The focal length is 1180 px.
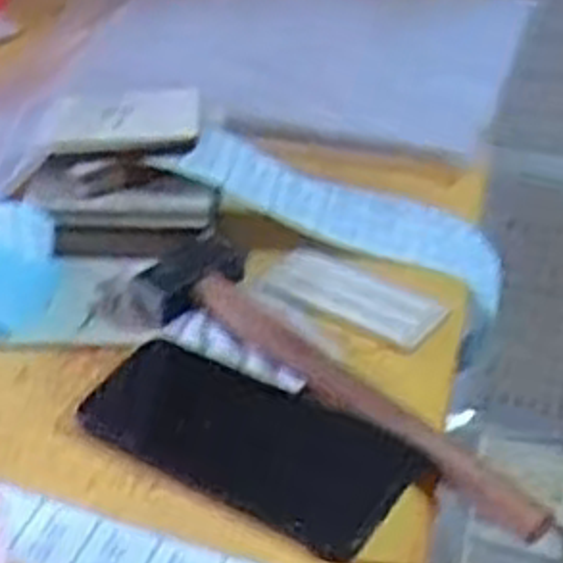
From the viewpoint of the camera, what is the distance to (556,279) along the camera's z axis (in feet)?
3.547

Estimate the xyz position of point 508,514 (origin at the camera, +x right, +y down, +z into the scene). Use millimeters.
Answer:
(104, 108, 563)

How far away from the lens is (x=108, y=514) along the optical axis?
0.555 metres

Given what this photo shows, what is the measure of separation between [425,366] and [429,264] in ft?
0.275

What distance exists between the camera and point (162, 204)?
710 millimetres

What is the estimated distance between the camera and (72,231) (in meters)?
0.707

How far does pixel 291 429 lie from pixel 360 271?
13.5cm

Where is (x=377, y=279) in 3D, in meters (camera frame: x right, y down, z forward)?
(0.056, -0.001, 0.707)

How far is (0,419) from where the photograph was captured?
0.611 meters

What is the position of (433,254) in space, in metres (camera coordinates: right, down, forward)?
(0.091, -0.016, 0.734)

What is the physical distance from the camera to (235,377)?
626mm

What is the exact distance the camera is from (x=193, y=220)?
2.340 feet

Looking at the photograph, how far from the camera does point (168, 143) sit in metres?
0.685

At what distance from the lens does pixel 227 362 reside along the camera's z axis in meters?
0.630

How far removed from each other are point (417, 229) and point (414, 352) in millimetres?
110
